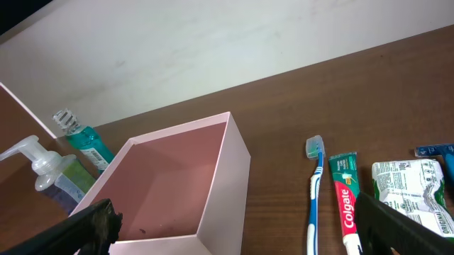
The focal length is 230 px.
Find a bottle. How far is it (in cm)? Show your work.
Pixel: (82, 137)
Endpoints: (74, 147), (93, 129)
Size in the image = sqrt((93 - 74)^2 + (147 - 129)^2) = 26 px
Real size: about 5.0 cm
Distance from the camera = focal length * real size / size in the image = 230 * 5.0 / 26 = 44.2 cm
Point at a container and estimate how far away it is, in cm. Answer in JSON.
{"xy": [172, 181], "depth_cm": 41.1}
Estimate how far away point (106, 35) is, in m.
0.640
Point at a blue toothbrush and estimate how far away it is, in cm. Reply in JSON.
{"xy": [314, 142], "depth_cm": 33.1}
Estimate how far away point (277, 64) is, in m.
0.592
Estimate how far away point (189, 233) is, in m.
0.304
